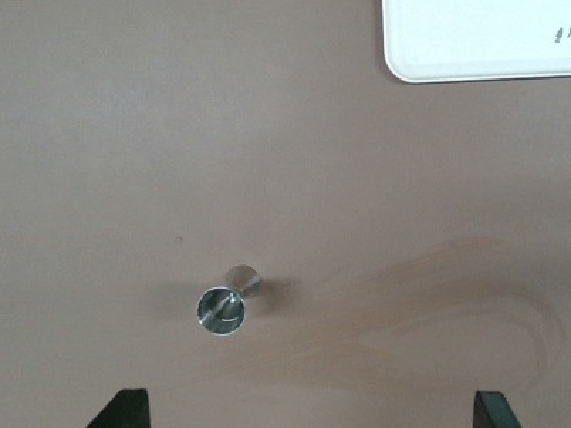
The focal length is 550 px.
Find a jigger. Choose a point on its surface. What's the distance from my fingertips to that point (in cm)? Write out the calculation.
Where the fingertips would meet: pixel (312, 423), depth: about 16.4 cm
Jigger: pixel (220, 307), depth: about 53.9 cm
Ahead = object depth - fingertip depth = 53.9 - 16.4 = 37.5 cm
Right of the fingertips: about -11.3 cm
Down from the fingertips: about 2.8 cm
Straight-line distance = sqrt(ahead^2 + right^2 + down^2) = sqrt(37.5^2 + (-11.3)^2 + 2.8^2) = 39.3 cm
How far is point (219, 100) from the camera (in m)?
0.614
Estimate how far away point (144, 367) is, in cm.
65.5
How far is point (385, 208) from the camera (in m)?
0.631
